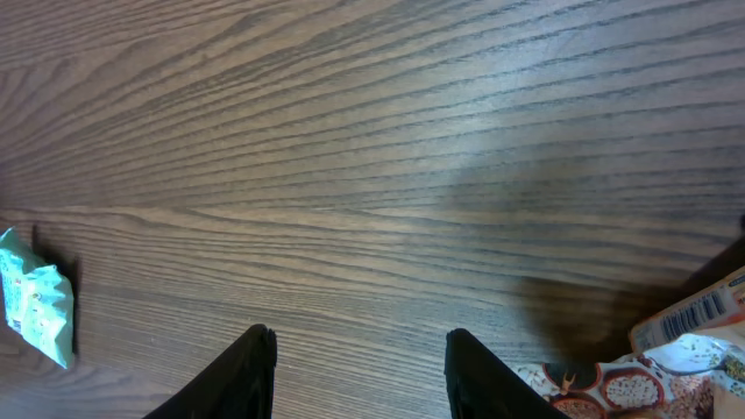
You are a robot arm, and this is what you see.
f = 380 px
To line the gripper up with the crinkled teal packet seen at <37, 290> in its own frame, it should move 0.285 metres left and 0.127 metres down.
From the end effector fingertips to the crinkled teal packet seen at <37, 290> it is 0.365 metres.
